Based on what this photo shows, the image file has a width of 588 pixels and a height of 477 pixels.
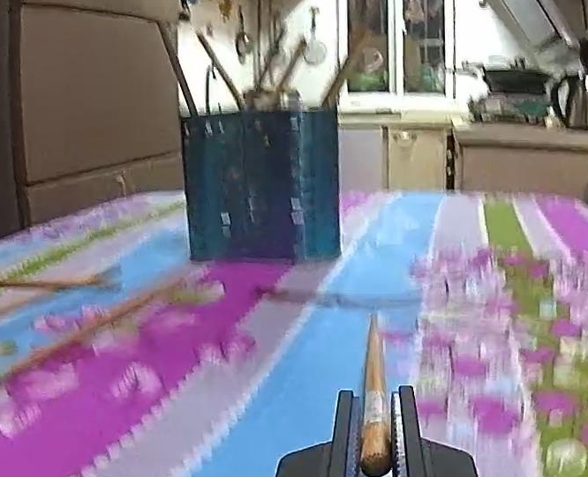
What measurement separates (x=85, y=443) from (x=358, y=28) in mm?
3433

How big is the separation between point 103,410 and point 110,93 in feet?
3.40

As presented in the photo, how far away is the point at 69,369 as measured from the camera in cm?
29.5

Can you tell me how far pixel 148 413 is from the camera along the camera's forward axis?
0.804 feet

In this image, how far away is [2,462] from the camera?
201 millimetres

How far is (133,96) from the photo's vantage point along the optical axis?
122.6 centimetres

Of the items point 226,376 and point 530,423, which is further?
point 226,376

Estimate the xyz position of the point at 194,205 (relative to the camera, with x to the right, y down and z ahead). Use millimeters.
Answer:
(-92, -30, 500)

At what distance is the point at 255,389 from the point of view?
0.873 feet

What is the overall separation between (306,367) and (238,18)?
3307mm

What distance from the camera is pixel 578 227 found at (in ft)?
1.92

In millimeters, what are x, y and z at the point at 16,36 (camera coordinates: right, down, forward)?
(-536, -381, 887)

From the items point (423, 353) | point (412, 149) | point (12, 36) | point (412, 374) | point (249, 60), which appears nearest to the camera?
point (412, 374)

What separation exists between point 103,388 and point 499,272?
0.31 meters

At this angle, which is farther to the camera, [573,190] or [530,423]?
[573,190]

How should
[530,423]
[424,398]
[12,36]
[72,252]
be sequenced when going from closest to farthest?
[530,423] < [424,398] < [72,252] < [12,36]

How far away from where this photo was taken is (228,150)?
474 mm

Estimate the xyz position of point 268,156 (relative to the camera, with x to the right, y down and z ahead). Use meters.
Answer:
(-0.022, -0.070, 0.466)

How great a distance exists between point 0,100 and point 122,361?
2.831 feet

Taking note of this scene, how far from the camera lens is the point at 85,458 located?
0.21m

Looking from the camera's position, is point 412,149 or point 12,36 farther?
point 412,149

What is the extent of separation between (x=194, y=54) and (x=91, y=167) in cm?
182.4

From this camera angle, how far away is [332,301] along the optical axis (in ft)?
1.26
